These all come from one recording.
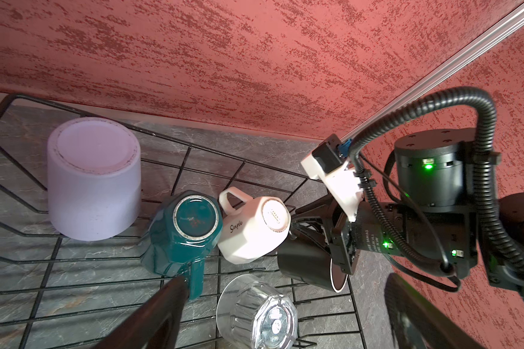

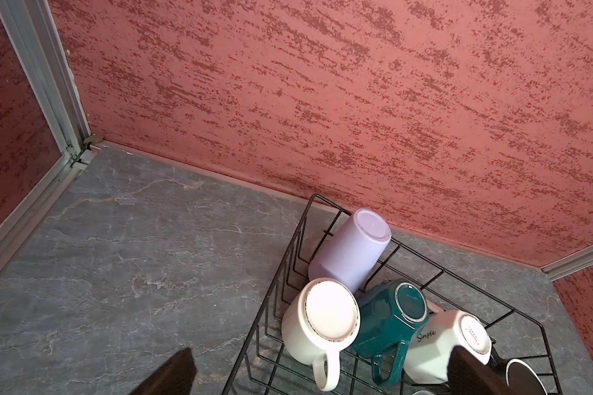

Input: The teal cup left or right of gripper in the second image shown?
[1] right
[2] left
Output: [1] right
